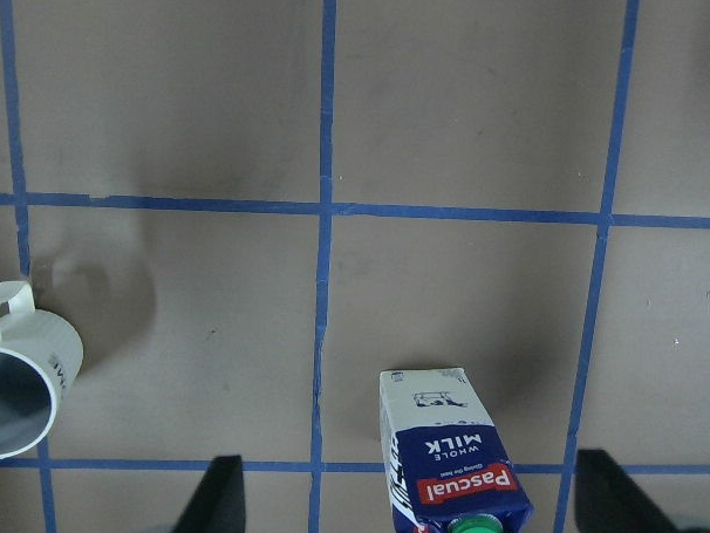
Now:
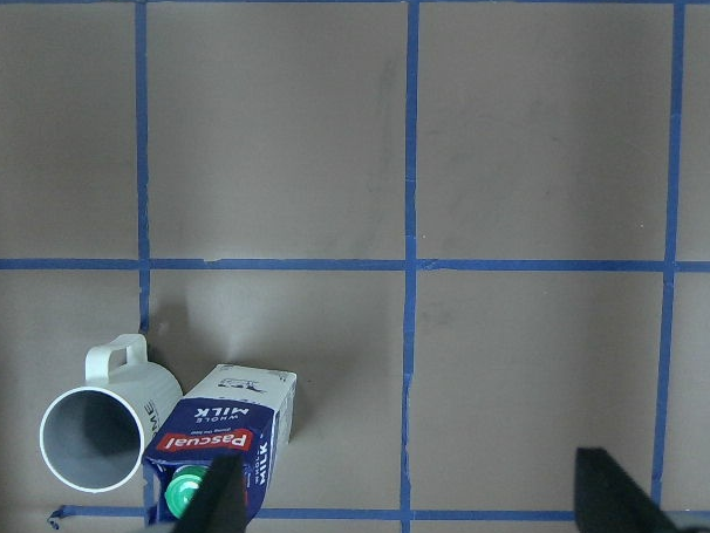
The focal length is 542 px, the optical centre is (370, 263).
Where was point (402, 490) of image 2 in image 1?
[313, 442]
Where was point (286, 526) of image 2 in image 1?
[192, 477]
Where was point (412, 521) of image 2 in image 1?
[323, 473]
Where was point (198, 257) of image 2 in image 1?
[83, 192]
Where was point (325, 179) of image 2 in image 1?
[228, 107]
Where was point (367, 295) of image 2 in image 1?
[276, 241]
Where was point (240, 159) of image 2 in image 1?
[127, 80]
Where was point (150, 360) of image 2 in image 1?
[38, 307]
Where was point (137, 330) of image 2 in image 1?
[17, 275]
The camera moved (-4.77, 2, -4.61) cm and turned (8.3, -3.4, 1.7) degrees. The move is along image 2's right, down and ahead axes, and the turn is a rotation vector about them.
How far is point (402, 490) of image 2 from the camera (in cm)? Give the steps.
In image 1: (313, 442)
Lens distortion: small
With the camera's turn undone = (313, 442) rotated by (-8.3, 3.4, -1.7) degrees = (350, 534)
Parallax in x = 350 - 402 = -52 px
Pixels from centre = 350 - 370 = -20 px
Depth = (focal length * move right - pixels from centre * move ahead) / parallax = (542 * (-4.77) - (-20) * (-4.61)) / (-52) = (-2585.34 - 92.2) / (-52) = -2677.54 / (-52) = 51.5 cm
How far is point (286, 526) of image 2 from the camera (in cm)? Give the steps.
In image 1: (192, 477)
Lens distortion: small
With the camera's turn undone = (192, 477) rotated by (-8.3, 3.4, -1.7) degrees = (224, 574)
Parallax in x = 224 - 286 = -62 px
Pixels from centre = 224 - 370 = -146 px
Depth = (focal length * move right - pixels from centre * move ahead) / parallax = (542 * (-4.77) - (-146) * (-4.61)) / (-62) = (-2585.34 - 673.06) / (-62) = -3258.4 / (-62) = 52.6 cm
